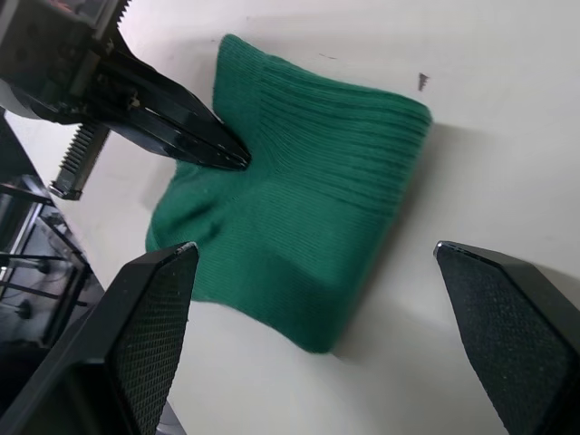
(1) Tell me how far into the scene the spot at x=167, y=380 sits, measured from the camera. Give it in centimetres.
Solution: Estimated at 7.7 centimetres.
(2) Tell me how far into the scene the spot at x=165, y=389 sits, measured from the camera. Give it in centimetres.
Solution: Estimated at 7.5 centimetres.
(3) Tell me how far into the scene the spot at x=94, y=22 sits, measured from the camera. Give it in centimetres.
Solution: Estimated at 13.6 centimetres.
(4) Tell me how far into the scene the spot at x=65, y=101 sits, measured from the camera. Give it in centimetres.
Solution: Estimated at 14.0 centimetres.
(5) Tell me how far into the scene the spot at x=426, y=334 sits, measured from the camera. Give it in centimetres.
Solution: Estimated at 10.4 centimetres.
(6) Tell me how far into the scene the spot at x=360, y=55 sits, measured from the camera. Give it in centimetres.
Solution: Estimated at 15.2 centimetres.
